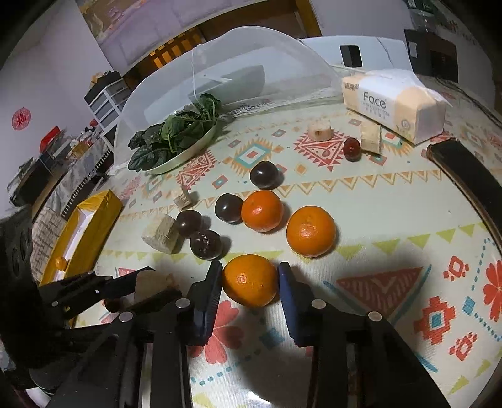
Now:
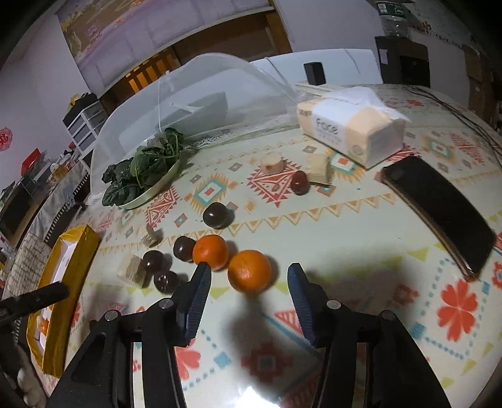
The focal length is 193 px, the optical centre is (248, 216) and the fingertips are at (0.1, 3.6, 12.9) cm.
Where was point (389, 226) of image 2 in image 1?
[440, 199]
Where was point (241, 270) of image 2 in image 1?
[305, 226]
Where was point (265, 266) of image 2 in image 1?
[330, 226]
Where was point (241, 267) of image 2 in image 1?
[305, 223]
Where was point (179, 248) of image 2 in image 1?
[223, 206]
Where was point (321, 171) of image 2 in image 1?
[375, 139]
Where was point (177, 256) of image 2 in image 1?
[220, 216]
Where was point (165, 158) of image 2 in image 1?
[201, 121]
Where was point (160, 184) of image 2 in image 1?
[192, 150]
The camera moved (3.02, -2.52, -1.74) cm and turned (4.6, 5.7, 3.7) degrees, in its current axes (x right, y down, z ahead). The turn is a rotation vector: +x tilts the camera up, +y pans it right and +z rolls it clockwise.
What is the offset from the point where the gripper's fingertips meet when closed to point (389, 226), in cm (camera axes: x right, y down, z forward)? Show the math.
Match in image 1: (440, 199)
Lens distortion: too large to triangulate
Estimated depth ~ 14.2 cm
Right of the camera ~ 13.0 cm
Down from the camera ~ 0.9 cm
Offset = (right, down, depth) - fingertips = (13.0, 0.9, 14.2) - (0.1, 3.6, 12.9) = (12.9, -2.7, 1.3) cm
Would the fingertips close on that exact spot? no
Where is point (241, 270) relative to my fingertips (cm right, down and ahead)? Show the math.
Match in image 1: (305, 226)
Lens distortion: small
Without the rotation = (305, 226) rotated by (-4.6, -5.7, -3.7) degrees = (286, 238)
Shift in x = 286 - 241 = 45 px
Pixels from centre = 286 - 248 = 38 px
Depth = (focal length * move right - pixels from centre * move ahead) / shift = (193 * 3.02 - 38 * (-1.74)) / 45 = (582.86 - (-66.12)) / 45 = 648.98 / 45 = 14.4 cm
Right of the camera = (x - centre x) * depth / focal length = (241 - 248) * 14.4 / 193 = -0.5 cm
Down from the camera = (y - centre y) * depth / focal length = (270 - 216) * 14.4 / 193 = 4.0 cm
Offset = (right, down, depth) - fingertips = (-0.5, 4.0, 14.4) - (0.1, 3.6, 12.9) = (-0.6, 0.4, 1.5) cm
Would the fingertips close on that exact spot? maybe
